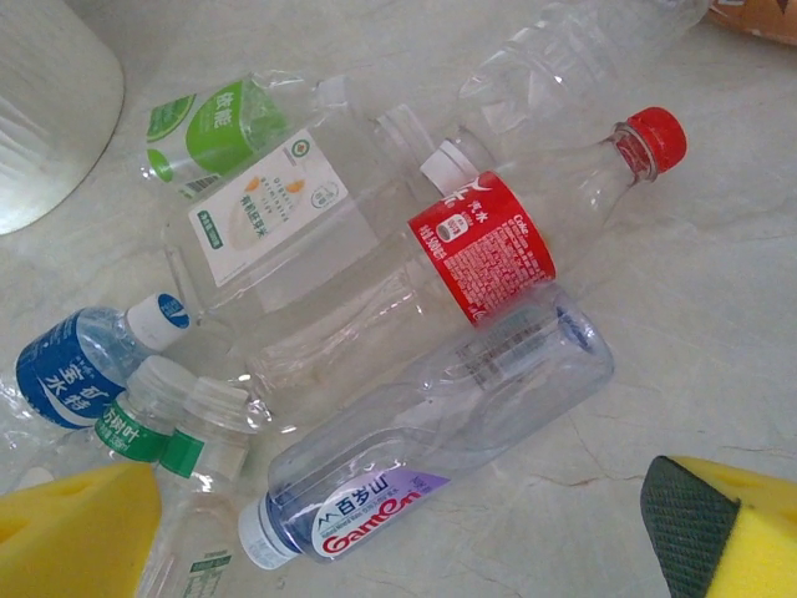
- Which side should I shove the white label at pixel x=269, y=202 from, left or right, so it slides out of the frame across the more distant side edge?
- Left.
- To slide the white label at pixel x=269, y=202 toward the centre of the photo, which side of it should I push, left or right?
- Left.
